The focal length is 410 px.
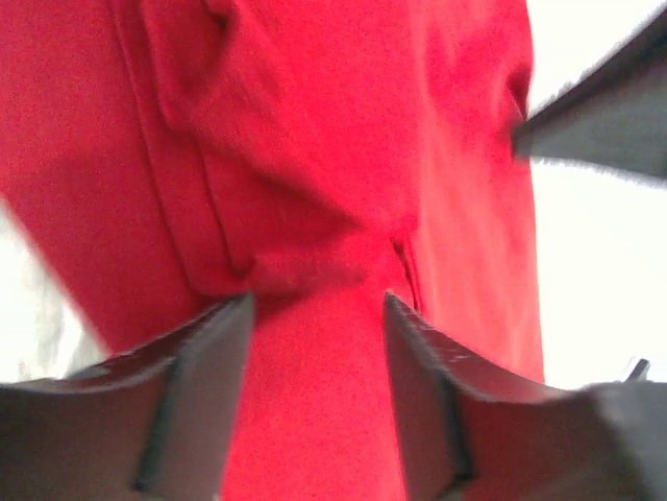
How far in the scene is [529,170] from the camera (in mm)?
248

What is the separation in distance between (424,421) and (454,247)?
0.147 metres

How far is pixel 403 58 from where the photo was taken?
0.153 meters

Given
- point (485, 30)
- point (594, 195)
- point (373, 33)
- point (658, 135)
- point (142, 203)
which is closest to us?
point (142, 203)

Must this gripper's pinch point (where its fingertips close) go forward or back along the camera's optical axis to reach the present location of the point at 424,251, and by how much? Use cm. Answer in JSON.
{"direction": "forward", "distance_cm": 4.0}

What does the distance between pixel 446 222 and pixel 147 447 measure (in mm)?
170

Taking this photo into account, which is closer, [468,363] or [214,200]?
[468,363]

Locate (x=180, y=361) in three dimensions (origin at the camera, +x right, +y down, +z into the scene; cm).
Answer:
(-3.1, 2.2, 8.4)

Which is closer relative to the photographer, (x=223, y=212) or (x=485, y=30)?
(x=223, y=212)

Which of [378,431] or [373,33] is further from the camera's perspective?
[378,431]

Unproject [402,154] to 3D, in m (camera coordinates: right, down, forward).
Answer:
(0.028, -0.038, 0.160)

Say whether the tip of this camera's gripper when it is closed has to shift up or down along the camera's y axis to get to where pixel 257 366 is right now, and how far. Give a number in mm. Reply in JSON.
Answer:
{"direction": "down", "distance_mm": 25}

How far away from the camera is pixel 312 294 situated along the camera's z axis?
15.7 centimetres

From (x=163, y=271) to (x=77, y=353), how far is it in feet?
0.119

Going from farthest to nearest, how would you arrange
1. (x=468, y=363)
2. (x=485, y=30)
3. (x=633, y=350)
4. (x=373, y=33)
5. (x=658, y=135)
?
1. (x=633, y=350)
2. (x=485, y=30)
3. (x=658, y=135)
4. (x=373, y=33)
5. (x=468, y=363)

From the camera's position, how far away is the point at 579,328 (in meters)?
0.395

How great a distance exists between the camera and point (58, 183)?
10.8 centimetres

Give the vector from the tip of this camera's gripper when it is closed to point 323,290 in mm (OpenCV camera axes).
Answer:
(3, -3, 9)

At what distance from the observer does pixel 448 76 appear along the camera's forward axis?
0.189 m

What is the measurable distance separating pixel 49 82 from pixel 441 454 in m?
0.123

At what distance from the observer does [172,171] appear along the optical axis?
0.122 m

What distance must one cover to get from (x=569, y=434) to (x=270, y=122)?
0.116 meters

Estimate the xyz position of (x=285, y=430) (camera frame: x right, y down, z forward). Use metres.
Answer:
(-0.019, 0.073, 0.168)

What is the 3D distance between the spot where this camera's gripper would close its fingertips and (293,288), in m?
0.010

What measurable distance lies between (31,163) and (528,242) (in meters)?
0.265

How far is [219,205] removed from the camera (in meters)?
0.131

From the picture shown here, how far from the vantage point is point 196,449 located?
0.093 meters
